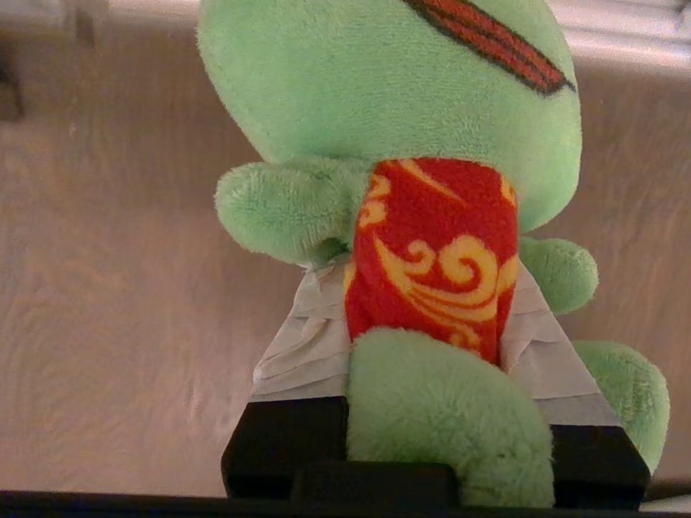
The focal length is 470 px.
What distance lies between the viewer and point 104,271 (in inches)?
24.96

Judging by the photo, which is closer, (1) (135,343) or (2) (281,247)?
(2) (281,247)

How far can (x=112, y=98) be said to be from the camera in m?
0.584

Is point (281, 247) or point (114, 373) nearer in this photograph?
point (281, 247)

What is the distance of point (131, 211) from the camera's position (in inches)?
24.44

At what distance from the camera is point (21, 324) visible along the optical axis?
0.633 meters

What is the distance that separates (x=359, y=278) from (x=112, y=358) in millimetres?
685

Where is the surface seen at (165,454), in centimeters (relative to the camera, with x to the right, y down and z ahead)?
(-27.1, 29.6, 71.5)

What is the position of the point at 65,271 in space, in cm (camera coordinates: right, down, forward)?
(-36.4, 1.7, 62.6)

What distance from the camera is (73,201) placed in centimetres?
60.6

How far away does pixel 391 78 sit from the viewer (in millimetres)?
83

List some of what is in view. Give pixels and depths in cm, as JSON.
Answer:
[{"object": "green frog", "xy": [388, 87], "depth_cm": 8.3}]

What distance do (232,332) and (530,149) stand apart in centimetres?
63.2

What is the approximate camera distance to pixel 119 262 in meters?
0.635

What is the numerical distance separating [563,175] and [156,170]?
588 mm

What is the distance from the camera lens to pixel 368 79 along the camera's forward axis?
0.273 ft

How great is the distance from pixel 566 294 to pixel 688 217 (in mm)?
843
